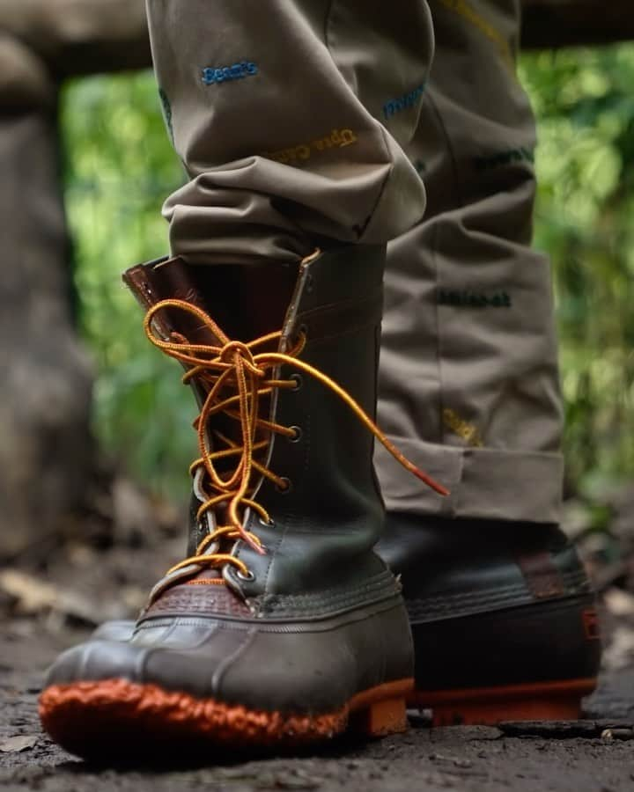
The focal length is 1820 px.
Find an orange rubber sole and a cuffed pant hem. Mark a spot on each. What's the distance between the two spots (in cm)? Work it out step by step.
Orange rubber sole: pixel (203, 719), depth ≈ 94.0 cm
Cuffed pant hem: pixel (474, 482), depth ≈ 123.5 cm
Offset across the image ≈ 19.7 cm
Depth offset = 123.5 − 94.0 = 29.5 cm
Straight-line distance = √(offset across the image² + depth offset²) = √(19.7² + 29.5²) = 35.5 cm
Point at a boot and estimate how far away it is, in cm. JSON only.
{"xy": [490, 619], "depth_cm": 121.6}
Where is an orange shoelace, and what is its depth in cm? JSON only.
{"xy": [244, 410], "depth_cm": 104.4}
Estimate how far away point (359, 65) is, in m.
1.064
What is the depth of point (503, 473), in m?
1.248
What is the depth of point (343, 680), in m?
1.013
